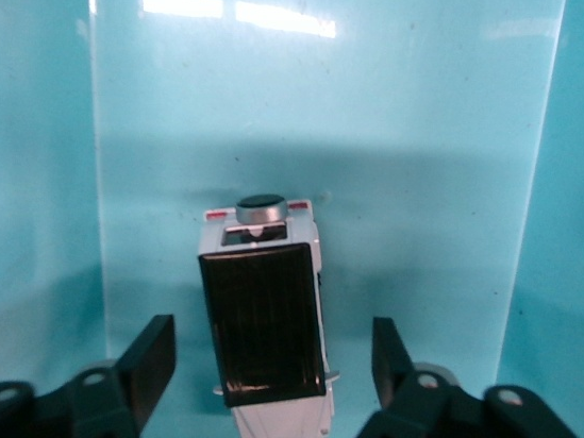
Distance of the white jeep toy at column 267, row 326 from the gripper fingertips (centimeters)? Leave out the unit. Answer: 0.6
